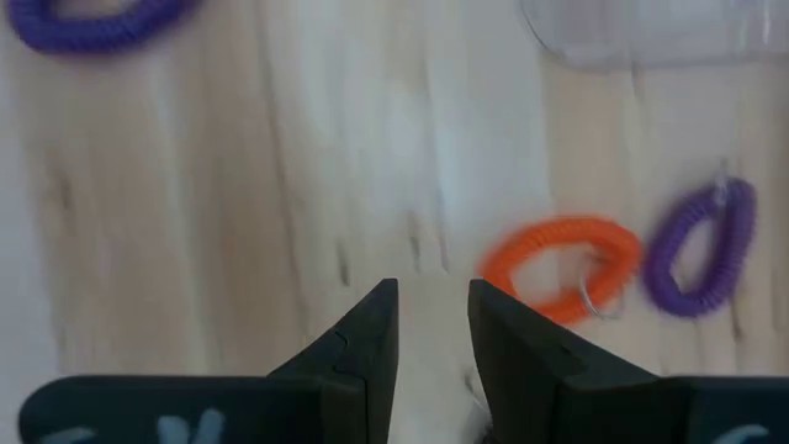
<question>Is the gap between the fingertips and the orange keychain at (561,265) smaller than 3 cm?</question>
<answer>No.</answer>
